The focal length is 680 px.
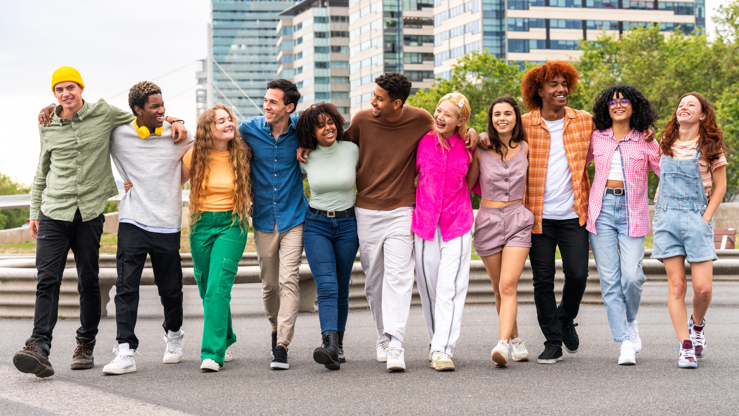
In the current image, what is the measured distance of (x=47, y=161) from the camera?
543 cm

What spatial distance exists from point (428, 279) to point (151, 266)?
5079 mm

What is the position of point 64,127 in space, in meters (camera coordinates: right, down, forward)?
(-2.43, -0.64, 5.39)

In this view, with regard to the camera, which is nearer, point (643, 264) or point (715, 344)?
point (715, 344)

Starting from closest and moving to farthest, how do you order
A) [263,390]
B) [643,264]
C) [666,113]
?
1. [263,390]
2. [643,264]
3. [666,113]

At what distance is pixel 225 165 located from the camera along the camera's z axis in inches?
214

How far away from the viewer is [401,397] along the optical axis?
14.3ft

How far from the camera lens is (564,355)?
5664mm

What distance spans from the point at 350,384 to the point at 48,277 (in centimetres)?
250

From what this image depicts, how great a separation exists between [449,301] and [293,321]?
4.06 ft

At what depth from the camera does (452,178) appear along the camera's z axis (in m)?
5.39

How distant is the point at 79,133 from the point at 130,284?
4.18 feet

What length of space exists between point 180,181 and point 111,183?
0.56m

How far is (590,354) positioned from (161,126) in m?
4.01

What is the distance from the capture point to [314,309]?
8.10 metres

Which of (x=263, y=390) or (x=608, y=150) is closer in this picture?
(x=263, y=390)

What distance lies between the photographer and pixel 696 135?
5.41 m

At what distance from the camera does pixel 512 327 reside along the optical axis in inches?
208

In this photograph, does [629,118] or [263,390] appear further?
[629,118]

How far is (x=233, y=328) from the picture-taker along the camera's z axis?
7.34m

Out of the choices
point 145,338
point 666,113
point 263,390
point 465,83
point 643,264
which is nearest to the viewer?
point 263,390

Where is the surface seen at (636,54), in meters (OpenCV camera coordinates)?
(16.67, -9.59, 42.22)

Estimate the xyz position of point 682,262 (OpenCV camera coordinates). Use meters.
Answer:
(2.48, 0.43, 5.37)
